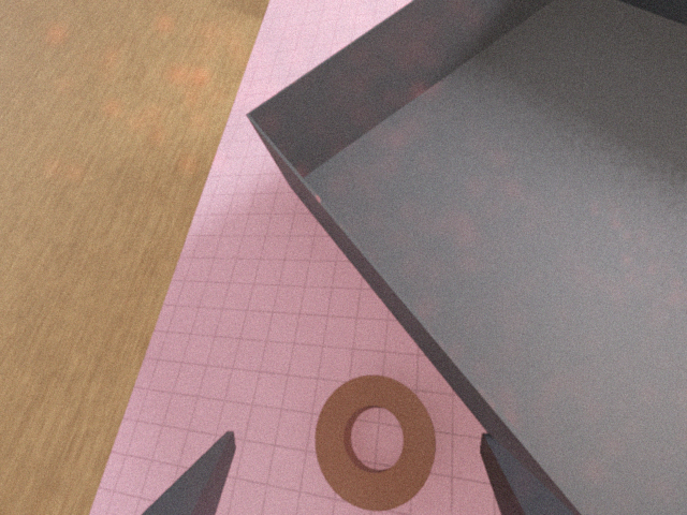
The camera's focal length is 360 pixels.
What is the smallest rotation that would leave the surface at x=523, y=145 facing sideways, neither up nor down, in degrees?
~90 degrees.
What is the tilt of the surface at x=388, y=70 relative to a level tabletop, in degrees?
~90 degrees.
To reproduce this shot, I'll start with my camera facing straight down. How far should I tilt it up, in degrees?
~29 degrees.
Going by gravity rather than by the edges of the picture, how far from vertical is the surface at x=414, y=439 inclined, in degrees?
~90 degrees.
